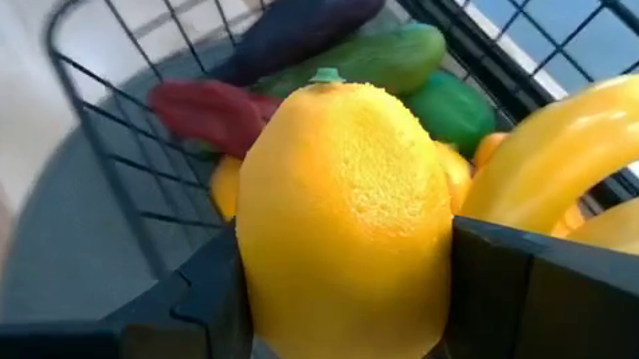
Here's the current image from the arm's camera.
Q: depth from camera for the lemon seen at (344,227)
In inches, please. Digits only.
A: 3.1
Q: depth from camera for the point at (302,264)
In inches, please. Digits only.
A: 3.1
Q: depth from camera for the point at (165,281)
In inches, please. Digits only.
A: 2.7
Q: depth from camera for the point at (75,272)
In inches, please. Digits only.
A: 11.0
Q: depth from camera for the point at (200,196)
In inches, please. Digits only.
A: 11.6
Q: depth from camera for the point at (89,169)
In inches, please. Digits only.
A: 11.8
